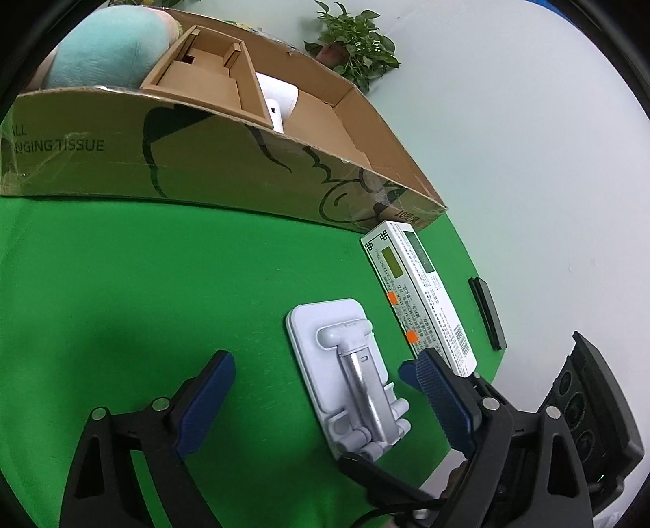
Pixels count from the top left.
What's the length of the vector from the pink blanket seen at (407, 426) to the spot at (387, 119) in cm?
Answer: This image doesn't seem to have a pink blanket in it.
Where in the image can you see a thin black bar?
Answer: (486, 313)
